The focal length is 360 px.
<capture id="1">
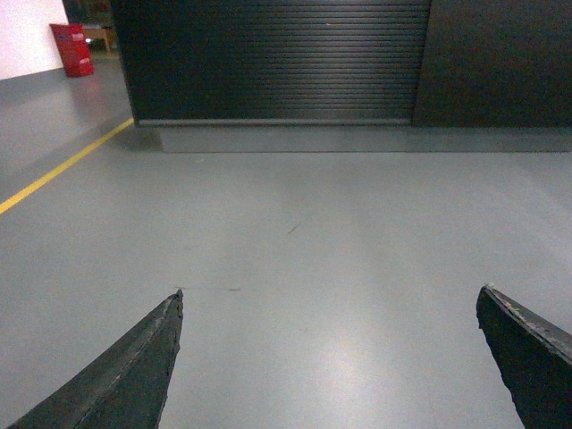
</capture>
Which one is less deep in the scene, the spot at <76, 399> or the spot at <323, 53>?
The spot at <76, 399>

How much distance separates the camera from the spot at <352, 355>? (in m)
0.78 meters

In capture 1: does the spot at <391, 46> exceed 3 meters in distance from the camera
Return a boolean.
False

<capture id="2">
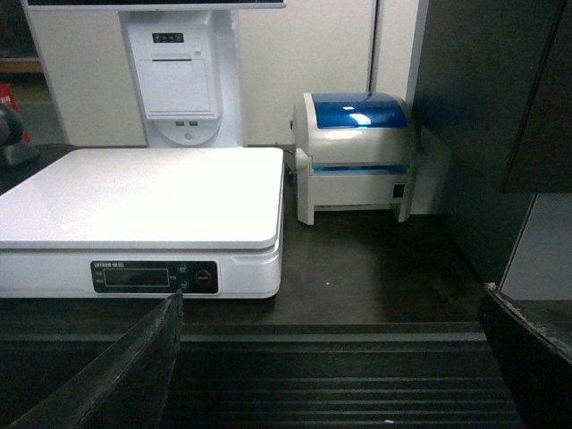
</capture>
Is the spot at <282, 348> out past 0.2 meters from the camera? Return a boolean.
True

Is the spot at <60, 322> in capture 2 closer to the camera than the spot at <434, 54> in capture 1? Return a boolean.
True

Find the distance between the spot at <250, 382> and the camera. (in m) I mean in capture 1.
0.73 meters

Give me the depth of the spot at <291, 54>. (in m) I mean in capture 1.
1.61 meters

